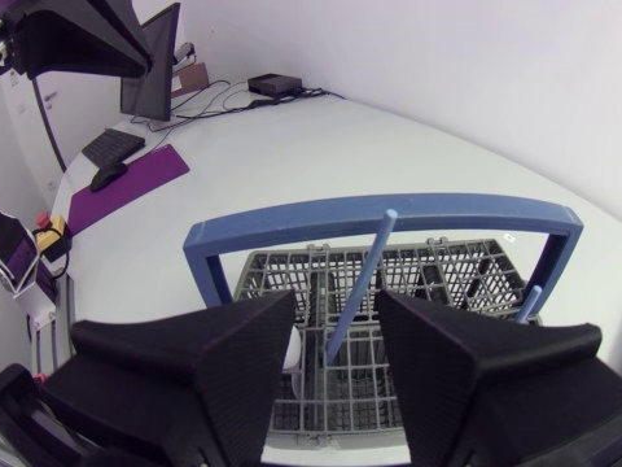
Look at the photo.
### I need to know which is nearer the camera, the point at x=303, y=43 or the point at x=183, y=310. Answer in JSON.
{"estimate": "point at x=183, y=310"}

### Which object lies further away from the lens, the point at x=420, y=55 or the point at x=306, y=90? Answer in JSON.
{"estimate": "point at x=306, y=90"}

### What is the range offset of the point at x=114, y=256 behind the point at x=280, y=339 in cm? Answer in JSON.
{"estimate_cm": 33.1}

### what depth is the point at x=132, y=21 at
In cm, please. Answer in JSON.
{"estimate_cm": 10.2}

